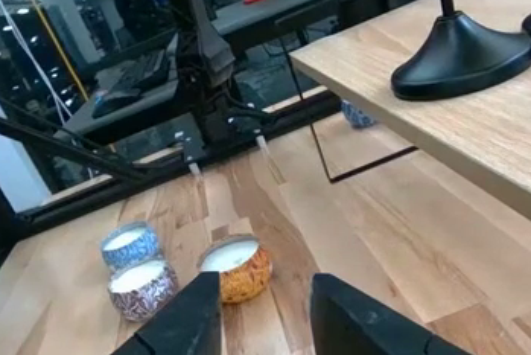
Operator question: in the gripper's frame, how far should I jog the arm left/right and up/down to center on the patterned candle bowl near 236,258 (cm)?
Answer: Go 0.4 cm left and 12.8 cm down.
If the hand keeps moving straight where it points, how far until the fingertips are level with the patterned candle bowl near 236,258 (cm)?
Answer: 27.5 cm ahead.
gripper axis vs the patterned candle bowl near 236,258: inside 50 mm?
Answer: no
